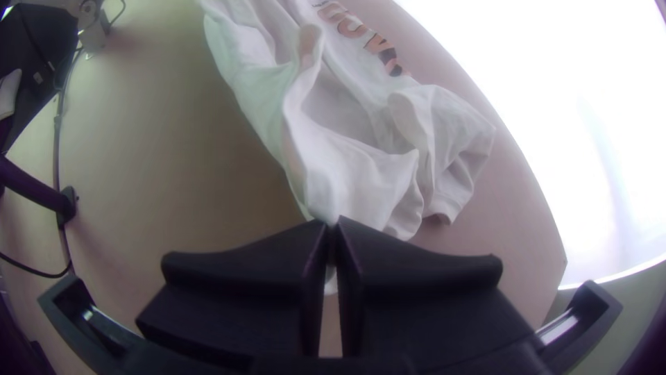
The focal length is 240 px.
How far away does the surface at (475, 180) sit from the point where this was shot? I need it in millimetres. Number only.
319

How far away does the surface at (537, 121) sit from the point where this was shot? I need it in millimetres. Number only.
480

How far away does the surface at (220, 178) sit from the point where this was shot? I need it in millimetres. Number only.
235

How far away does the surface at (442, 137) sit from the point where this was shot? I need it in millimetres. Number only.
258

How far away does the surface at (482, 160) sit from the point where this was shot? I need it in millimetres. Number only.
296

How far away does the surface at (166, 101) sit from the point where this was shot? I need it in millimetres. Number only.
252

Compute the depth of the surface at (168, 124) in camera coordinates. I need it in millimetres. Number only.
242

